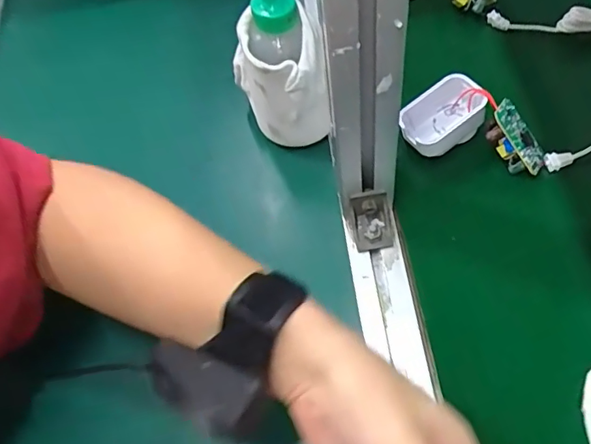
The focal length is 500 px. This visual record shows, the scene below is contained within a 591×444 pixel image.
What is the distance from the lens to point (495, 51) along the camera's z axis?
506mm

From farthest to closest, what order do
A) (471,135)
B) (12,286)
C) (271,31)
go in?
(471,135) > (271,31) > (12,286)

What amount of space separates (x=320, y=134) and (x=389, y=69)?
15.5 centimetres

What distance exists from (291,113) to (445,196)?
14.0 centimetres

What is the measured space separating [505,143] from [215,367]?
0.283m

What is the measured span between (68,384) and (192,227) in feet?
0.480

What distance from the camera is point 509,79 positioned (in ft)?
1.682

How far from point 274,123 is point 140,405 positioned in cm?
22.7

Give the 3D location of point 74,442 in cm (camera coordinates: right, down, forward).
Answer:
(-14.6, 15.0, 36.2)

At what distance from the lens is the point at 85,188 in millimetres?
341

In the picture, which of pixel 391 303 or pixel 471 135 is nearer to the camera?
pixel 391 303

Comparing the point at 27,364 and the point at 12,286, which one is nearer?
the point at 12,286

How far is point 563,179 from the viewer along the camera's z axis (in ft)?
1.306

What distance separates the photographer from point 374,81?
0.278 m

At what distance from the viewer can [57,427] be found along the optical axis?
1.191 ft

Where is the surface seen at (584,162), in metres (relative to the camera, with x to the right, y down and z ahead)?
(0.249, -0.051, 0.401)

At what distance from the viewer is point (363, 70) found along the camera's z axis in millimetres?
271

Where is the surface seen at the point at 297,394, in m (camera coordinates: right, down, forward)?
(0.003, 0.095, 0.274)

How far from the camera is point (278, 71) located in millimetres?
363

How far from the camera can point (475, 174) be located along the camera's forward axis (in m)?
0.410

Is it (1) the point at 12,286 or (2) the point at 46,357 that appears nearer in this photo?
(1) the point at 12,286

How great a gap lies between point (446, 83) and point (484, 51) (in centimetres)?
13.0

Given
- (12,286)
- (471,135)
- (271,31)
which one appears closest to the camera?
(12,286)
